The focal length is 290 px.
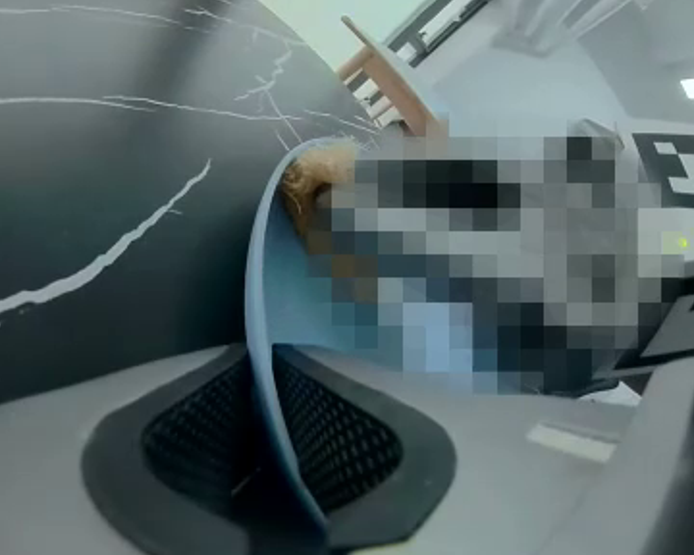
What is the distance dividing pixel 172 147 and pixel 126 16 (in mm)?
127

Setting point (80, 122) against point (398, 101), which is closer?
point (80, 122)

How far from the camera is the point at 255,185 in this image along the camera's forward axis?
15.3 cm

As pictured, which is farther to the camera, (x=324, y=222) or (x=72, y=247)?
(x=324, y=222)

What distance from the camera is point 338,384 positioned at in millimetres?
88

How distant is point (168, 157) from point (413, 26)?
2578 mm

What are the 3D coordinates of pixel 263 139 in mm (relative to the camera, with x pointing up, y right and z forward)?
(92, -54, 174)

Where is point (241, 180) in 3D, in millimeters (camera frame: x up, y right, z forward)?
(53, -57, 146)

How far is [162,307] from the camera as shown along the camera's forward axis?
9.4 centimetres

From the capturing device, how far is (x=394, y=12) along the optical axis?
1.493 metres

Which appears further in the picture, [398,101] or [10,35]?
[398,101]

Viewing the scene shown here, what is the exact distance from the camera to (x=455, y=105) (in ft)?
9.903

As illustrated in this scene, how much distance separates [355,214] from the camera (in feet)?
0.448

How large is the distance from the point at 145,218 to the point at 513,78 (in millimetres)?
3964

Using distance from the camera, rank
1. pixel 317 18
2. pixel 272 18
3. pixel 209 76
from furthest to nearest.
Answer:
pixel 317 18, pixel 272 18, pixel 209 76

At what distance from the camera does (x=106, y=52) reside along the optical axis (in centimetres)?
9.2

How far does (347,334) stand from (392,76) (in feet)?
2.970

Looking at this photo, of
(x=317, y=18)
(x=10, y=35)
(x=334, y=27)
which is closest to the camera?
(x=10, y=35)

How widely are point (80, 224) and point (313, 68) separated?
0.348m

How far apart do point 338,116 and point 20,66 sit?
0.953 ft

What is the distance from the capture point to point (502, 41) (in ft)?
8.187

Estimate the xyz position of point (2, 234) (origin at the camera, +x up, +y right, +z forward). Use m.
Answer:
(0.006, -0.106, 0.051)

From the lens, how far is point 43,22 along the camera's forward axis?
59 mm
